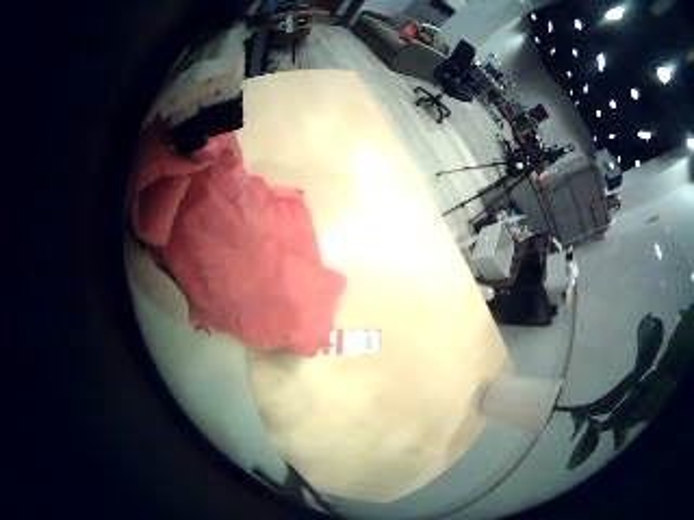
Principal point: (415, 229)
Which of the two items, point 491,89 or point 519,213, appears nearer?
point 519,213

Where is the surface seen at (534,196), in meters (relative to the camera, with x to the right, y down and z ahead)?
(1.300, -0.364, 1.532)

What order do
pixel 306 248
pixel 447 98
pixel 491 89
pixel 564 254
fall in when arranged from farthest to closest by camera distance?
1. pixel 491 89
2. pixel 447 98
3. pixel 564 254
4. pixel 306 248

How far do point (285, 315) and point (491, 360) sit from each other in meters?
0.536

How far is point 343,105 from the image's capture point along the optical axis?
0.319 meters

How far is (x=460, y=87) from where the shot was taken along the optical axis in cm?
171.0

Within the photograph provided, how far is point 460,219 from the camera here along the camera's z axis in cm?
168.4

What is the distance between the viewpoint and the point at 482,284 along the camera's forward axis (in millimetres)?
1293

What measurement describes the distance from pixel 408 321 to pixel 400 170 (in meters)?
0.325

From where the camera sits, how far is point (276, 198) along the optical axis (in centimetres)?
19.0

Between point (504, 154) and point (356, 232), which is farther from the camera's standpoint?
point (504, 154)

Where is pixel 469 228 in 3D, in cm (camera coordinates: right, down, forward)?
(57.7, -0.5, 173.0)

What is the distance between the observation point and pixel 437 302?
0.326 metres

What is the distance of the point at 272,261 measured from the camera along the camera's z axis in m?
0.167

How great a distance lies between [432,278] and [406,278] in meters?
0.065

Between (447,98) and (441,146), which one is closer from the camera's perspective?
(441,146)

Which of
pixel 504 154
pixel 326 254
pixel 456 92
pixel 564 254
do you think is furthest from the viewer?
pixel 504 154

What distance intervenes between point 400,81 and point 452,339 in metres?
2.980

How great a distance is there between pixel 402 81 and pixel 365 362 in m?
3.053

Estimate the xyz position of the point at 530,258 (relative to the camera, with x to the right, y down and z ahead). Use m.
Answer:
(1.001, 0.264, 1.242)

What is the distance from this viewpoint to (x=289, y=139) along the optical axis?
0.743 feet

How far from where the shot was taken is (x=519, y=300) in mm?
990

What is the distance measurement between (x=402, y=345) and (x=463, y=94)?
2500 millimetres
